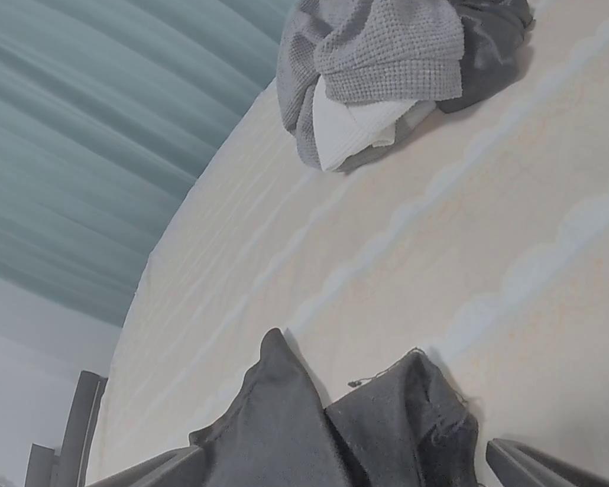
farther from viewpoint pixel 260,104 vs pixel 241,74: pixel 241,74
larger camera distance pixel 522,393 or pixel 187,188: pixel 187,188
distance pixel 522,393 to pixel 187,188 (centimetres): 176.0
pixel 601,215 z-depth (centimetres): 8.4
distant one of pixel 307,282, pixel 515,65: pixel 307,282
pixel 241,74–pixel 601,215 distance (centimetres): 149.0
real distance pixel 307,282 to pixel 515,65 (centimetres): 19.3
